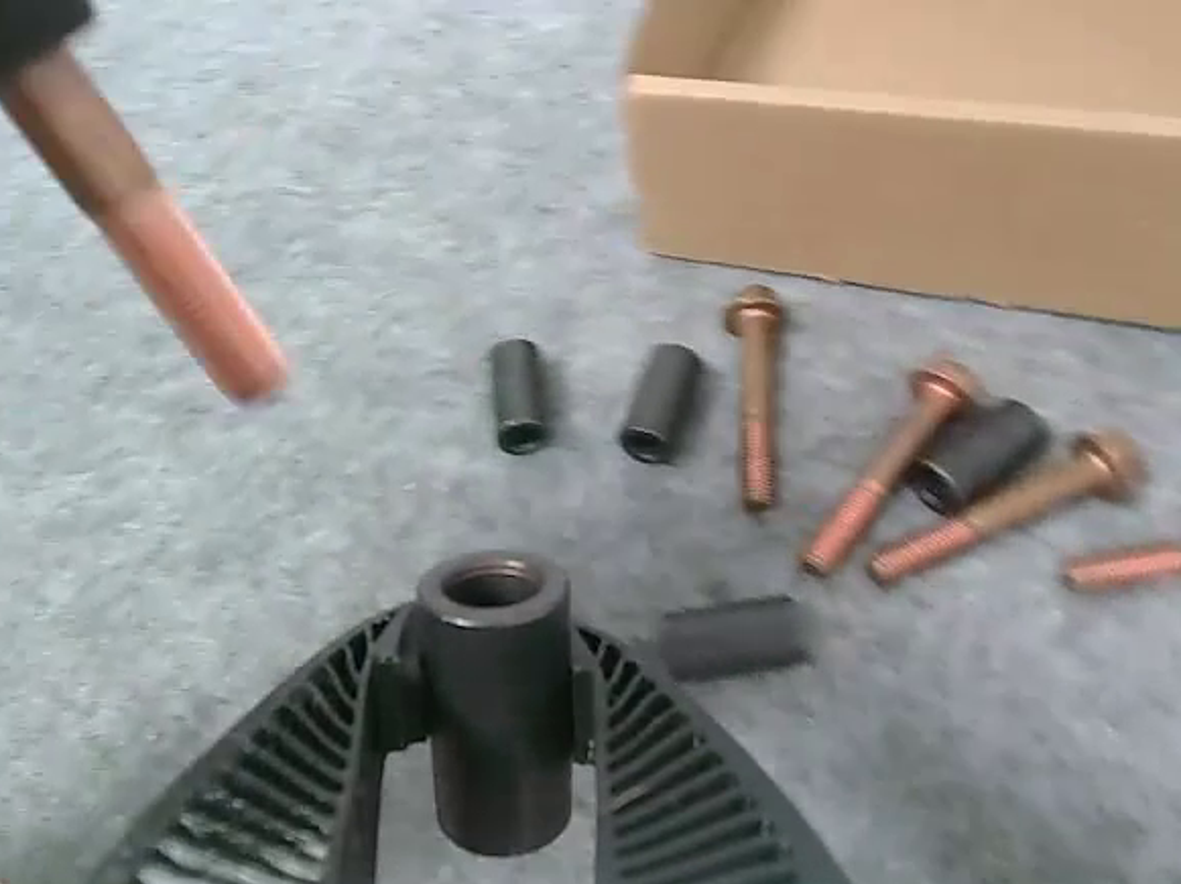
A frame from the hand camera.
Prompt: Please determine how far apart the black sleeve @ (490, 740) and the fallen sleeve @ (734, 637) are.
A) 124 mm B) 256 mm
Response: A)

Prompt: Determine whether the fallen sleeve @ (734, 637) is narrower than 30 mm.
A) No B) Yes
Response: B)

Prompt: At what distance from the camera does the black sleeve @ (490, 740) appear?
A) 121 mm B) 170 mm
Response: A)

